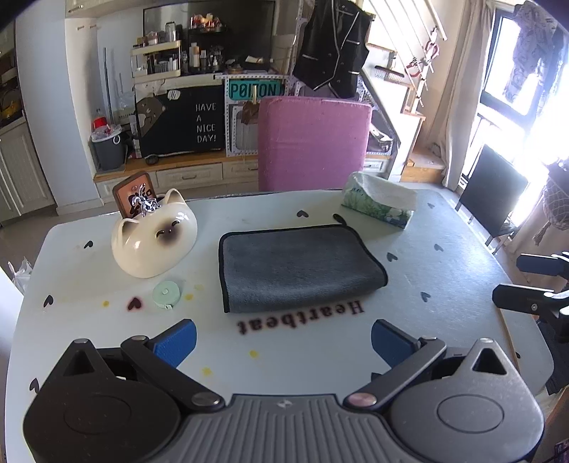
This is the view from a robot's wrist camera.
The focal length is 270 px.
distance from the surface at 149,296 to the surface at 311,233 (m): 0.3
the surface at 343,88 depth from viewpoint (m): 1.4
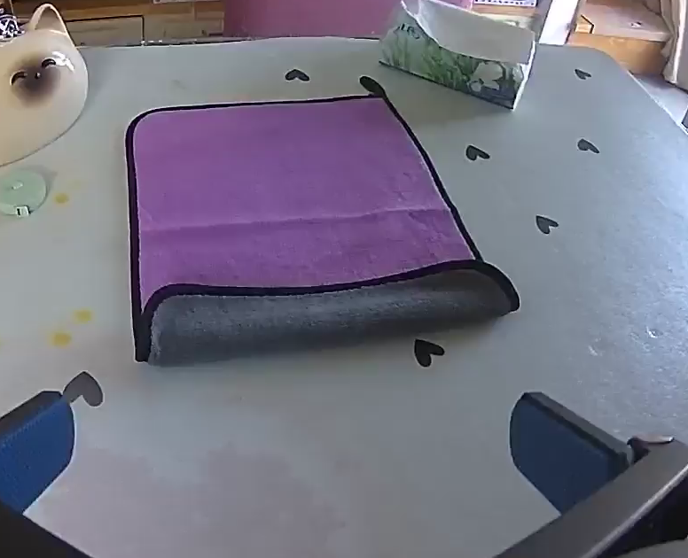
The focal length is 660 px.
distance from the surface at 119,251 to the surface at 617,183 (m): 0.5
the surface at 247,15 depth from viewpoint (m): 1.7
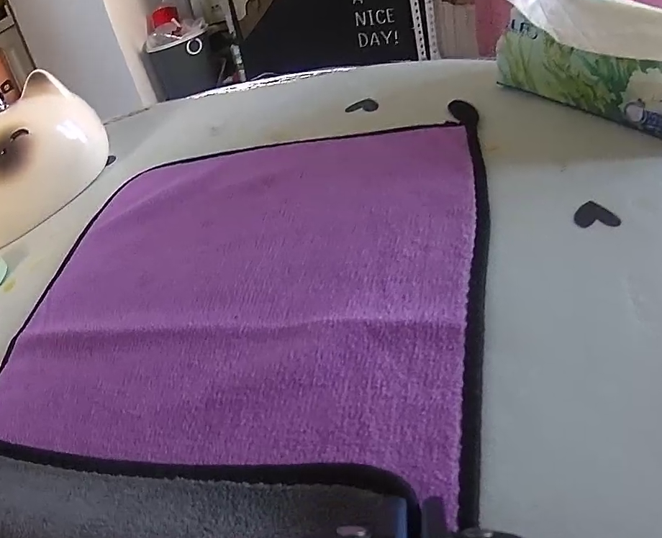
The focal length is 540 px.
distance from the surface at 450,122 to the surface at 339,30 (m): 1.5
the surface at 324,36 depth from viewpoint (m): 1.7
